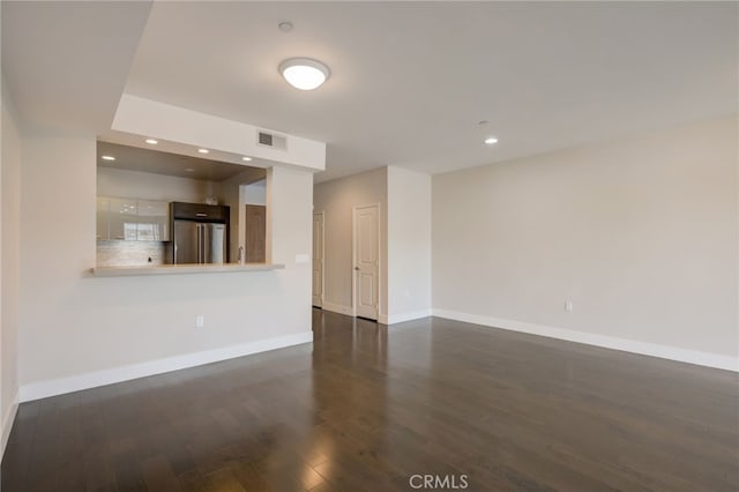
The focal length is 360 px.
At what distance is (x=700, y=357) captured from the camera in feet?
13.2

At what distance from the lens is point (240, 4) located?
2.00m

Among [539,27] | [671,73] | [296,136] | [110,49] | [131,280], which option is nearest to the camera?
[110,49]

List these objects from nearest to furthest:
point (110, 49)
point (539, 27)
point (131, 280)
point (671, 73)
point (110, 49), point (539, 27), point (671, 73), point (131, 280)

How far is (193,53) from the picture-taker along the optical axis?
2.50 meters

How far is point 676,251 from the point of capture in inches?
165

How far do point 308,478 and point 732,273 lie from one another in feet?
15.4

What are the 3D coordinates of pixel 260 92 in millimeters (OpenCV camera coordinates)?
(-960, -1346, 3170)

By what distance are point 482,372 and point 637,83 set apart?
9.79ft

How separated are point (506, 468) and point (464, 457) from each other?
241 mm

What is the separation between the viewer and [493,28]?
2250mm

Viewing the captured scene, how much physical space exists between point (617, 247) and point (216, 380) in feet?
16.3

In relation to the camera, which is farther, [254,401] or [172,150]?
[172,150]

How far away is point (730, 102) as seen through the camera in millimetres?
3457

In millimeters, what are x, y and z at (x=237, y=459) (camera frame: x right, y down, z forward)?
(-811, 1307, 2209)

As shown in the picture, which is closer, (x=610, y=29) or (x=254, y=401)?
(x=610, y=29)

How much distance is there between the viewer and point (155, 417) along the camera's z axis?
2.74 m

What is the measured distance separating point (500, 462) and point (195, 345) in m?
3.26

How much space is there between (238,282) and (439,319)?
3.65 m

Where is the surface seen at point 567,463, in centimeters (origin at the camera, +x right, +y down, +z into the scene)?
(119, 131, 217)

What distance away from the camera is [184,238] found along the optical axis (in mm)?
6289

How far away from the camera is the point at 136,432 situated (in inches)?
99.2

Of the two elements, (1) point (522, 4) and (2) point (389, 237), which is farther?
(2) point (389, 237)
